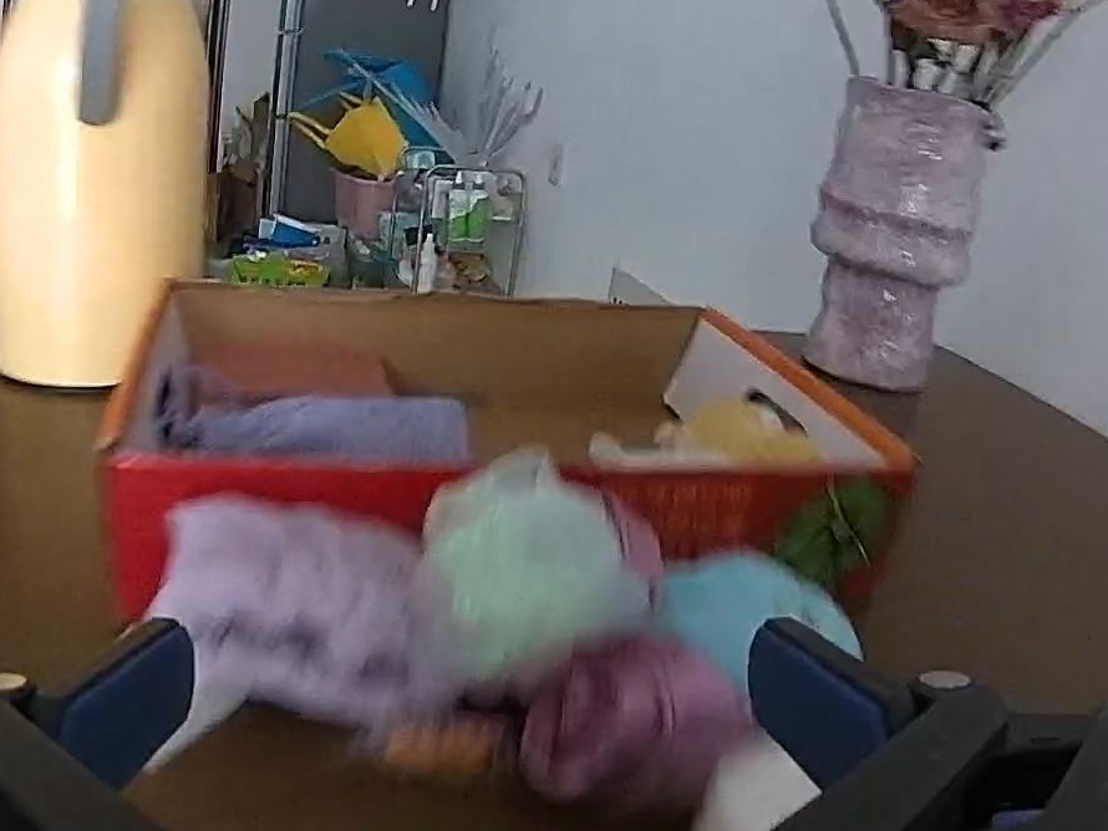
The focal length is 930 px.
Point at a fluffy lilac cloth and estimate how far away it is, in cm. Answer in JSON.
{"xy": [304, 608], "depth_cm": 26.7}
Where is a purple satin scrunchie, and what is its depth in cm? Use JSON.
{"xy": [629, 727], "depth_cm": 23.7}
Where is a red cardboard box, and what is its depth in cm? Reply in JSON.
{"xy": [553, 372], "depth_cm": 56.2}
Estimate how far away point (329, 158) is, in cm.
292.4
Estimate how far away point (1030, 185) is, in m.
0.761
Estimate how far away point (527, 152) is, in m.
2.227
